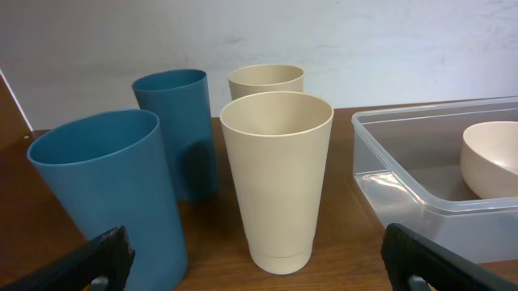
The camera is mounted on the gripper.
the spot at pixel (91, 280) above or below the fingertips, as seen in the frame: below
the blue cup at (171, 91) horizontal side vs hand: left
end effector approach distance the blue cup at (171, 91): 0.208 metres
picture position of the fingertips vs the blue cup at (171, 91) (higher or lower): lower
